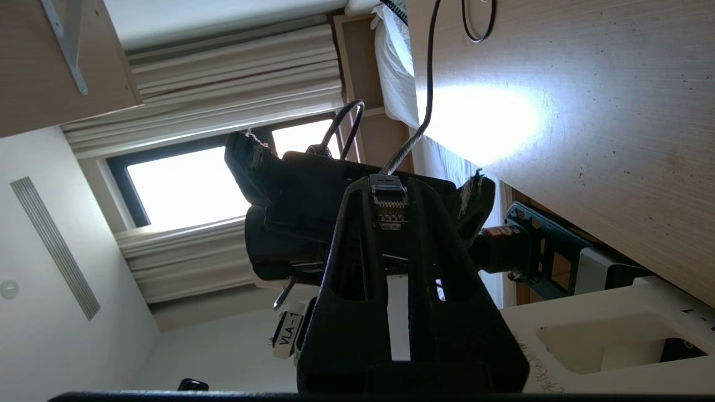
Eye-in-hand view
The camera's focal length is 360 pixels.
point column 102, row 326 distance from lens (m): 2.49
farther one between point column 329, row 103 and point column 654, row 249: point column 329, row 103
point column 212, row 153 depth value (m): 2.90
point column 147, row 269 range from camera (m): 3.00
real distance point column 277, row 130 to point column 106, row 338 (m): 1.92
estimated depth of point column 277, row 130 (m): 2.85
